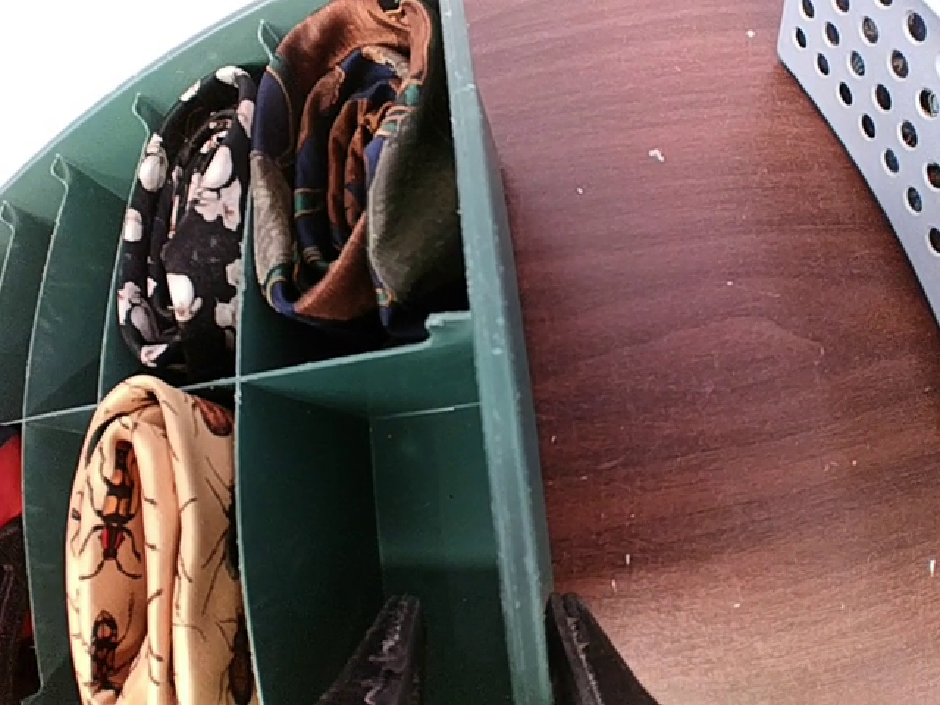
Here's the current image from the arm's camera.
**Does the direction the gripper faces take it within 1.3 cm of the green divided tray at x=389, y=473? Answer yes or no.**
no

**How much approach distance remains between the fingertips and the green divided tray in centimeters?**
6.5

